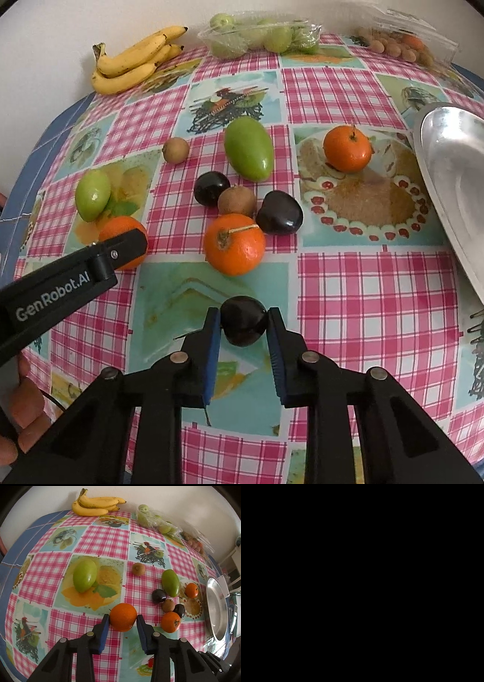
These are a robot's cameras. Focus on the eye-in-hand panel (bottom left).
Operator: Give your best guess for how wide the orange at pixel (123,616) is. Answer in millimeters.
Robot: 34 mm
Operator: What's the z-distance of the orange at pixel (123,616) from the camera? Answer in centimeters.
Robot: It's 10.9 cm away.
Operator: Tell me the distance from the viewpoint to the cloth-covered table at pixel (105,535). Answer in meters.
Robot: Its depth is about 0.204 m.
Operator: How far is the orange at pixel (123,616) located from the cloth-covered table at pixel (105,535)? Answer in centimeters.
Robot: Estimated: 20.4 cm.
